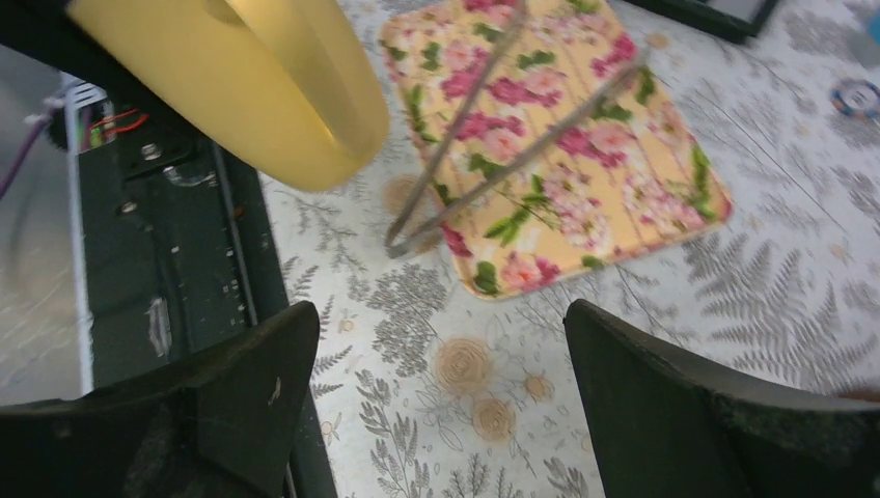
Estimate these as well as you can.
Looking at this image, is the handle near <295, 30> to the left of the gripper? Reply YES or NO.
YES
is the handle near <295, 30> down or up from the floral tray near <619, 194> in the frame
up
To open up space between the gripper and the floral tray near <619, 194>, which way should the gripper move sideways?
left
Would a robot that picked up the floral tray near <619, 194> and carried it to the handle near <295, 30> need to move it farther from the camera or closer to the camera?
closer
